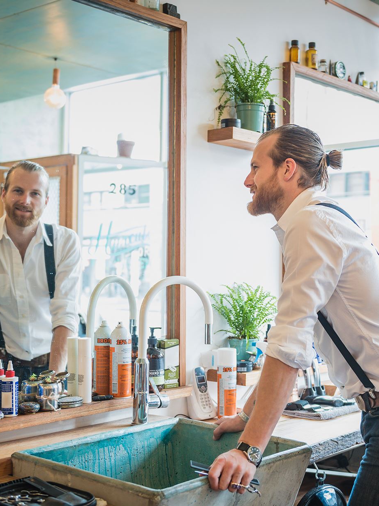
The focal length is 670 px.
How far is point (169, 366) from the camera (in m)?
2.400
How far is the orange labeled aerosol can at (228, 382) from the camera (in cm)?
235.5
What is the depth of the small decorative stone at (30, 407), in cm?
194.7
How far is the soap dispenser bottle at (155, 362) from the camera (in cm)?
231.8
